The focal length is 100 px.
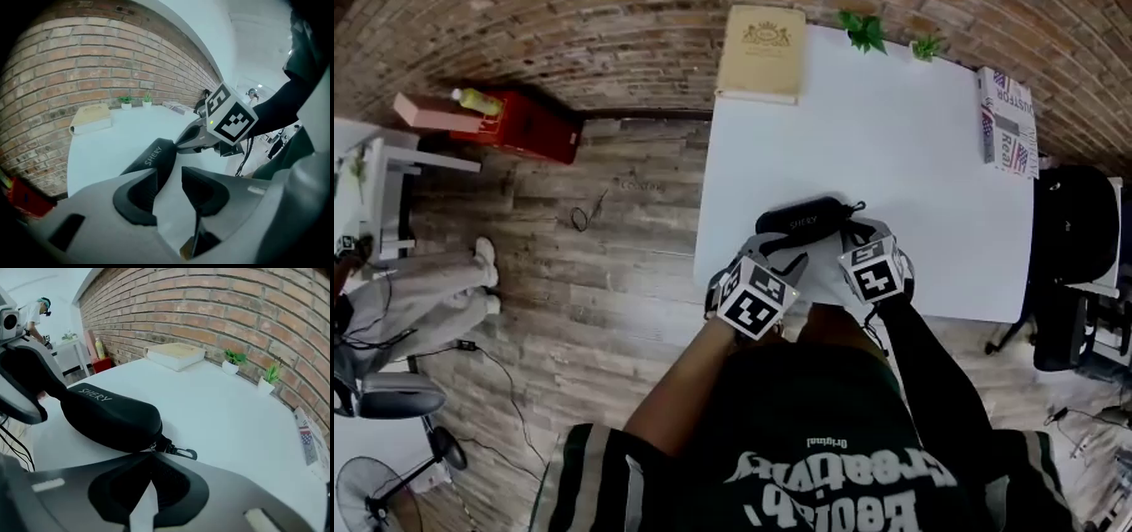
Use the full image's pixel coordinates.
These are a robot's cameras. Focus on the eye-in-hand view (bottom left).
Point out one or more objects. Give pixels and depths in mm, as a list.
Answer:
- small black clip (185,452): 129 mm

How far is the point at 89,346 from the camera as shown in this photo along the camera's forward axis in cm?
81.7

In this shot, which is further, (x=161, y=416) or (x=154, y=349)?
(x=154, y=349)

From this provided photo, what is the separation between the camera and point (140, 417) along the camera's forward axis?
10.9 centimetres

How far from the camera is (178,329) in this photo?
0.437 meters

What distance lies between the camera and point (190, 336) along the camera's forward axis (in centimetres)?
42.2

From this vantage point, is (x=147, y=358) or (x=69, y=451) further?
(x=147, y=358)

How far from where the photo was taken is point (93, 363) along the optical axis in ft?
2.802

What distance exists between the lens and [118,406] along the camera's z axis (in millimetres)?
112

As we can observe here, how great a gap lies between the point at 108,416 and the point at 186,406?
5.63 inches

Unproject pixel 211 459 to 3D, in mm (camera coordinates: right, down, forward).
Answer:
(66, 82, 121)

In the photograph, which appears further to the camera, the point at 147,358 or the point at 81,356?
the point at 81,356

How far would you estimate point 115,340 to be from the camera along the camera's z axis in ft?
2.678

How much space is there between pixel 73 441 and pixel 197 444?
18.6 centimetres

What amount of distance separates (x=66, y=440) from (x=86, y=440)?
39 mm

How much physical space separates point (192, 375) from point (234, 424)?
18.1 centimetres

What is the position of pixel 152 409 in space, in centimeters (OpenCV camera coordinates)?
(-1.6, 1.2, 12.1)

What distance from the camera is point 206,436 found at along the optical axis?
0.148 meters
